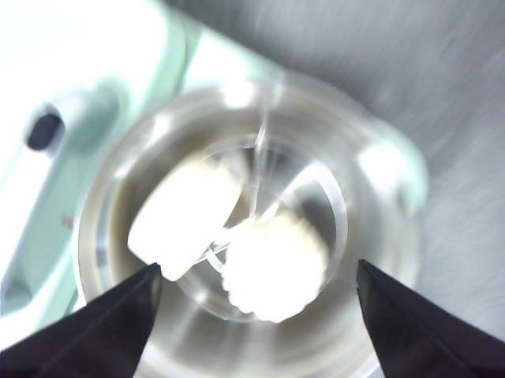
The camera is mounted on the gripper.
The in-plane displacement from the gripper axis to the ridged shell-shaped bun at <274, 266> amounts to 0.7 cm right and 2.9 cm down.
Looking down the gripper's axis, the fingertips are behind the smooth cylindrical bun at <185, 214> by 5.0 cm.
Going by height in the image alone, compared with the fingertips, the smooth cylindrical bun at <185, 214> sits higher.
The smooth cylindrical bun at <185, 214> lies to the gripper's left.
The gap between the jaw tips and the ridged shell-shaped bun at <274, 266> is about 5.6 cm.
